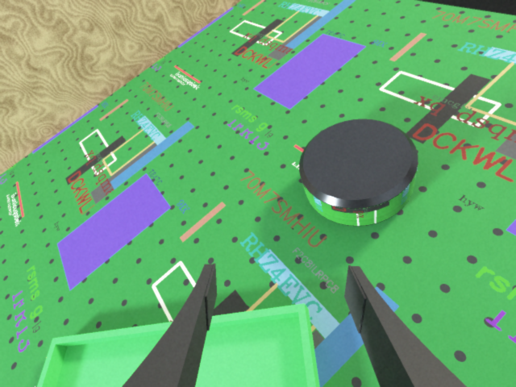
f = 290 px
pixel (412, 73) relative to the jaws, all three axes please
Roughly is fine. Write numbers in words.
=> fourteen centimetres right, then ten centimetres up, then twenty centimetres forward
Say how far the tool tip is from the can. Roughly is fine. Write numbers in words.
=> eleven centimetres
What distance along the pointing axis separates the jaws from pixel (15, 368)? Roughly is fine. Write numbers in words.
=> seven centimetres
